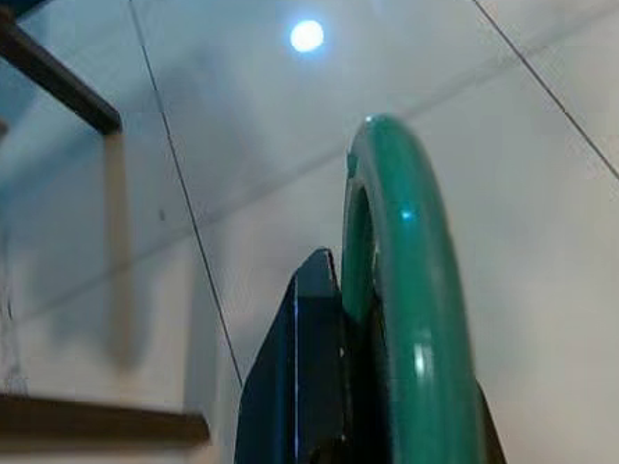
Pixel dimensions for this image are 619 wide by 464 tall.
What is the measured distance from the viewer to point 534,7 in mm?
833

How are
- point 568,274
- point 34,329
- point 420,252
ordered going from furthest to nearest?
point 34,329 → point 568,274 → point 420,252

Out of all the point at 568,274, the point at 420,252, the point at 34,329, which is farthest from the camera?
the point at 34,329

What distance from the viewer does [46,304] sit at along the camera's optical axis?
38.33 inches

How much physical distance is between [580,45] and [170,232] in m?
0.68

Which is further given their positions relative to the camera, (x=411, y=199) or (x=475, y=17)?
(x=475, y=17)

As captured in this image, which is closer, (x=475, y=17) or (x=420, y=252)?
(x=420, y=252)

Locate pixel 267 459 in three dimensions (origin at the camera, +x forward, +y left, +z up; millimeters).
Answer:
(68, 5, -26)

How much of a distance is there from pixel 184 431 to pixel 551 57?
28.12 inches

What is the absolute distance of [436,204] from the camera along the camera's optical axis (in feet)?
0.22

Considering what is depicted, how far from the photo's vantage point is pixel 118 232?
97.2 centimetres

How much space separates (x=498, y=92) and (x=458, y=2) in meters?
0.18

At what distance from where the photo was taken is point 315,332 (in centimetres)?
7.9

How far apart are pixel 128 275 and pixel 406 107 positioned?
519 mm

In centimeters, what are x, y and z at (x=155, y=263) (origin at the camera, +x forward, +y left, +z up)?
(91.6, 24.9, -4.9)

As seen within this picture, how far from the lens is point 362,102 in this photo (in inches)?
34.49

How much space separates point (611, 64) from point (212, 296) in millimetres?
651

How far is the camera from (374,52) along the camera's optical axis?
2.956 feet

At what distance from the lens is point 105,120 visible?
105.6 centimetres

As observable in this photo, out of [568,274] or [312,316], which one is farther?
[568,274]

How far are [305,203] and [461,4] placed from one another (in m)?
0.40

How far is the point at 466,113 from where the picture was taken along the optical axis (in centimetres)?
81.2

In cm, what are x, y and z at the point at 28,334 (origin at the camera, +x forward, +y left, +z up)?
(96.6, 47.7, -17.3)
